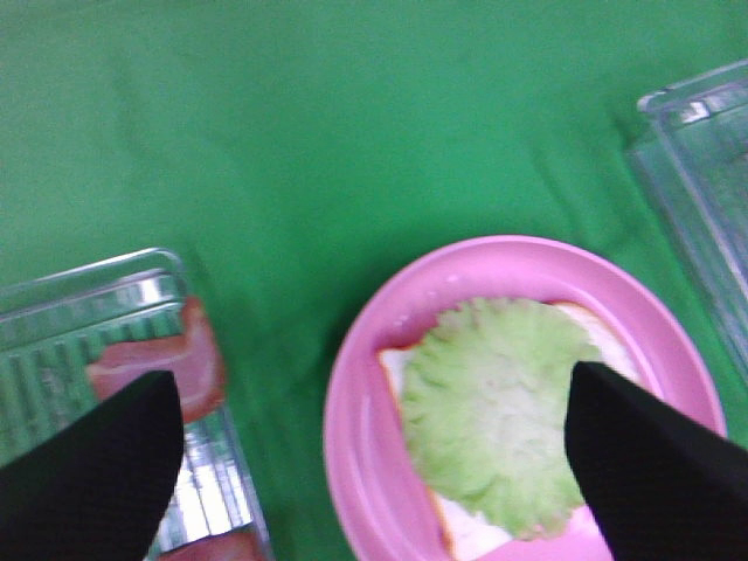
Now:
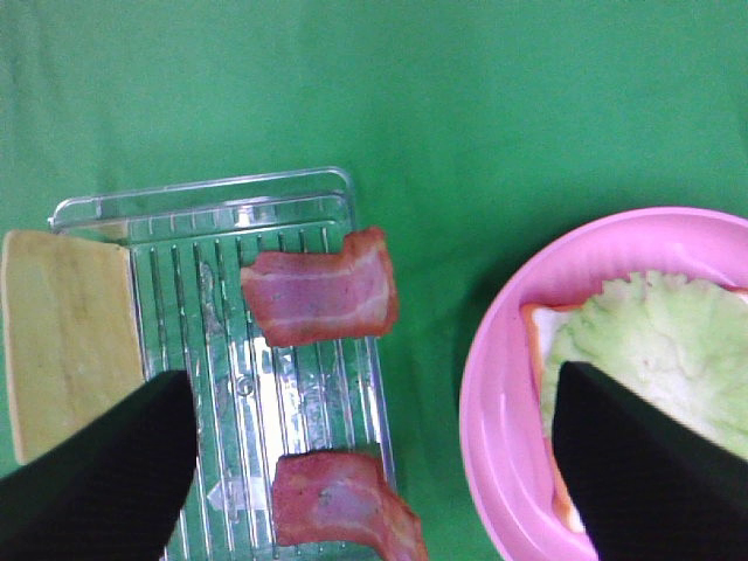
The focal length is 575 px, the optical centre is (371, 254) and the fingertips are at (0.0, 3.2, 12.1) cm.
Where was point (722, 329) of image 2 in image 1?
[550, 339]
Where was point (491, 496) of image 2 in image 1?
[377, 550]
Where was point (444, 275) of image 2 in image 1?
[297, 335]
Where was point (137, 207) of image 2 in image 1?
out of view
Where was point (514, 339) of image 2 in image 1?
[374, 385]
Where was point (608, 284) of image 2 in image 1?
[441, 316]
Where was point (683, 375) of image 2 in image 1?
[525, 389]
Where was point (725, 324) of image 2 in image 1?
[551, 335]
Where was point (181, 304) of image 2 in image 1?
[30, 415]
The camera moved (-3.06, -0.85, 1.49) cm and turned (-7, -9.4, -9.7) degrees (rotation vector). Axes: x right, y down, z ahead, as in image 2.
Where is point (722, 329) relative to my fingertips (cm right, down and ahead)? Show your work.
Match in image 1: (550, 339)
Lens distortion: small
Corrected for the turn = (550, 339) rotated by (7, 9.4, 9.7) degrees = (644, 310)
Shift in x = 644 - 722 = -78 px
Pixels from centre = 644 - 371 = 273 px
Depth = (focal length × move right - pixels from centre × move ahead) / shift = (575 × (-3.06) - 273 × 1.49) / (-78) = (-1759.5 - 406.77) / (-78) = -2166.27 / (-78) = 27.8 cm
Right of the camera ≈ 16.8 cm
Down from the camera ≈ 3.5 cm
From the fingertips = (right, down, depth) - fingertips = (16.8, 3.5, 27.8) - (0.0, 3.2, 12.1) = (16.8, 0.3, 15.7) cm
Would the fingertips close on that exact spot? no
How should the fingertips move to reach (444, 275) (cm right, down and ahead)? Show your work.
Match in image 1: (297, 335)
Lens distortion: small
Corrected for the turn = (297, 335) rotated by (7, 9.4, 9.7) degrees = (385, 259)
Shift in x = 385 - 444 = -59 px
Pixels from centre = 385 - 371 = 14 px
Depth = (focal length × move right - pixels from centre × move ahead) / shift = (575 × (-3.06) - 14 × 1.49) / (-59) = (-1759.5 - 20.86) / (-59) = -1780.36 / (-59) = 30.2 cm
Right of the camera = (x - centre x) × depth / focal length = (444 - 371) × 30.2 / 575 = 3.8 cm
Down from the camera = (y - centre y) × depth / focal length = (275 - 254) × 30.2 / 575 = 1.1 cm
From the fingertips = (right, down, depth) - fingertips = (3.8, 1.1, 30.2) - (0.0, 3.2, 12.1) = (3.8, -2.1, 18.1) cm
Would the fingertips close on that exact spot? no
